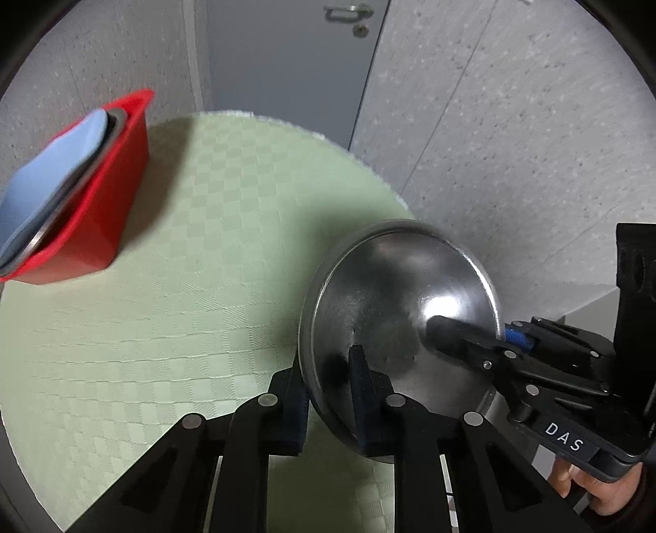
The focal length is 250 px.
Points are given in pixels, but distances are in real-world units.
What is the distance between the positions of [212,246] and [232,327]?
6.5cm

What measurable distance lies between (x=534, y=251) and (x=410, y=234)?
56.0cm

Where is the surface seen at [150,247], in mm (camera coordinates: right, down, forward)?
(-145, -25, 173)

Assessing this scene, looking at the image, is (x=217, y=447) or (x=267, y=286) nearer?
(x=217, y=447)

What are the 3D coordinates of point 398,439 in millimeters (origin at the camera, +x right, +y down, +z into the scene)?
(21, 47, 62)

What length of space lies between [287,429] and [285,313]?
0.102 metres

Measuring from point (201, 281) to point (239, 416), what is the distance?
0.124 m

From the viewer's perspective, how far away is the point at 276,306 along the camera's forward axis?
0.166 m

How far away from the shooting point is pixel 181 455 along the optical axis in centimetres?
4.7

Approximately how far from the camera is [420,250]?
5.66 inches

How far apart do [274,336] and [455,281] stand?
12.0 centimetres

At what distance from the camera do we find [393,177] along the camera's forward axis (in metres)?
0.609

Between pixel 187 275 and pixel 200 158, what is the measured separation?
138 millimetres

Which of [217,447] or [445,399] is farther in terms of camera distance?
[445,399]

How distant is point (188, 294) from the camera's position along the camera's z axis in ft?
0.524

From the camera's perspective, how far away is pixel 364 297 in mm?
144

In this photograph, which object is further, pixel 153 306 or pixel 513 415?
pixel 153 306

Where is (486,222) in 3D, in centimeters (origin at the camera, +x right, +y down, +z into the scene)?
(37.9, -13.3, 51.7)

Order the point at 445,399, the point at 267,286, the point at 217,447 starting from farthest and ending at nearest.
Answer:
the point at 267,286 > the point at 445,399 > the point at 217,447

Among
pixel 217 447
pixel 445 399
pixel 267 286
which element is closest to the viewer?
pixel 217 447

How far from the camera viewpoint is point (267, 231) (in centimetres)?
18.9

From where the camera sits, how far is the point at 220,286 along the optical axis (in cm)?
16.5

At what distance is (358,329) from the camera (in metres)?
0.142
